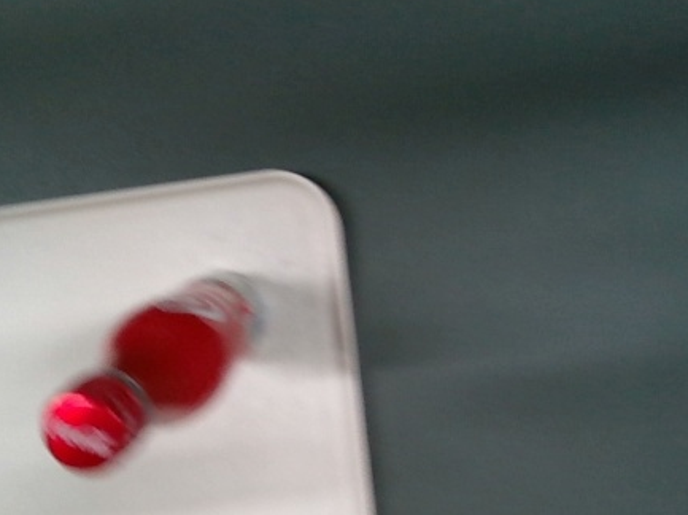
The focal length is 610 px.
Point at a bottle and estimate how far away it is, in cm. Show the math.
Position in the image: (173, 350)
Edge pixels: (122, 321), (179, 417)
Size in the image = √((179 - 122)² + (417 - 321)²) = 112 px
Actual size ≈ 4.6 cm
Depth = focal length × actual size / size in the image = 610 × 4.6 / 112 = 25.1 cm
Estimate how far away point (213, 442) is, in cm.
37.1
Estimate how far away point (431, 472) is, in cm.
36.7
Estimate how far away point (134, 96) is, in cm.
33.1
